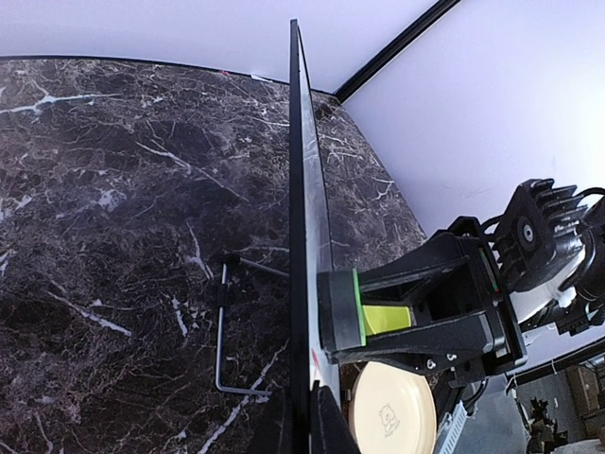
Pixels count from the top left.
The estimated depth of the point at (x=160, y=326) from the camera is 27.7 cm.
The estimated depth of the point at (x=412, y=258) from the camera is 17.4 cm.
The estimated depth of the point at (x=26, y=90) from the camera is 27.5 cm.
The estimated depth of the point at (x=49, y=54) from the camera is 33.2 cm.
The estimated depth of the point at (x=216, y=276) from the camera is 34.8 cm.
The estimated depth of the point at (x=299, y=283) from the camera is 10.7 cm.
